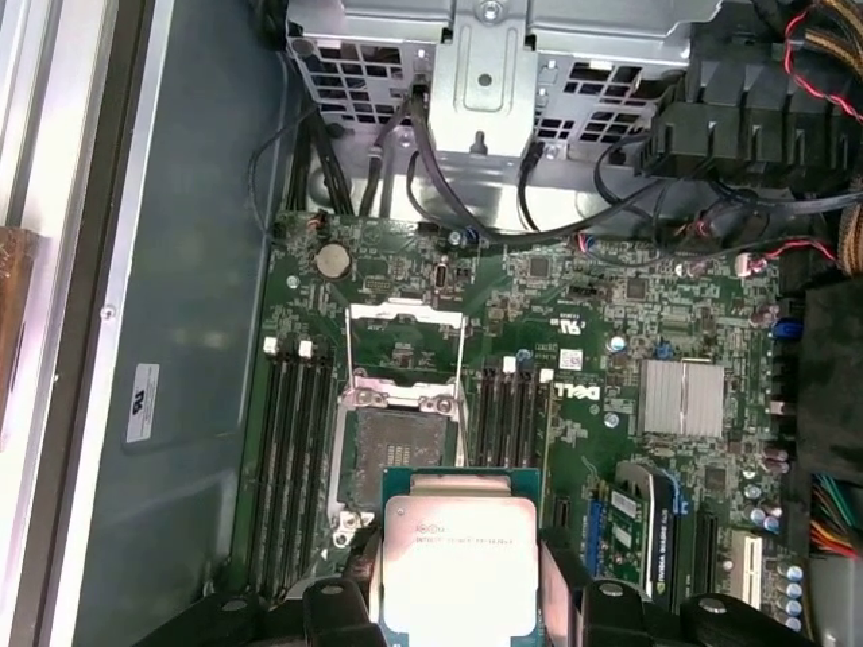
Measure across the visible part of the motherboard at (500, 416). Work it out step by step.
Physical span ~ 30.5 cm
Endpoints: (249, 405), (775, 430)
Span in pixels = sqrt((775 - 249)**2 + (430 - 405)**2) = 527 px
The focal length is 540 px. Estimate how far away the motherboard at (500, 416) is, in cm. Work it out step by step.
Distance from the camera = focal length * physical span / span in pixels = 540 * 30.5 / 527 = 31.3 cm
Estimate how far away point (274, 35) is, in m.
0.29
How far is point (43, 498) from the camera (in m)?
0.16
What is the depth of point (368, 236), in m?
0.33
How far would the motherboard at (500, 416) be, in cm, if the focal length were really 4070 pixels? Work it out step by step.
Distance from the camera = focal length * physical span / span in pixels = 4070 * 30.5 / 527 = 235.6 cm
